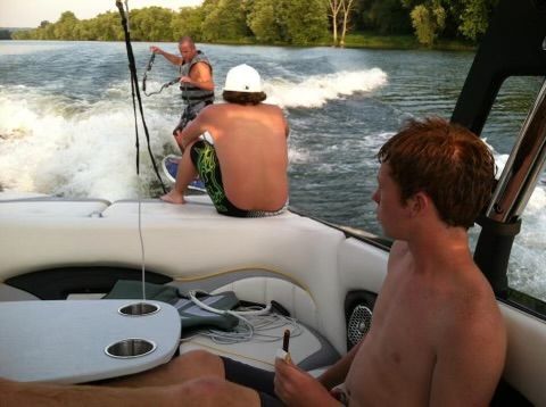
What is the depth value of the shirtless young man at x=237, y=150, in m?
4.94 metres
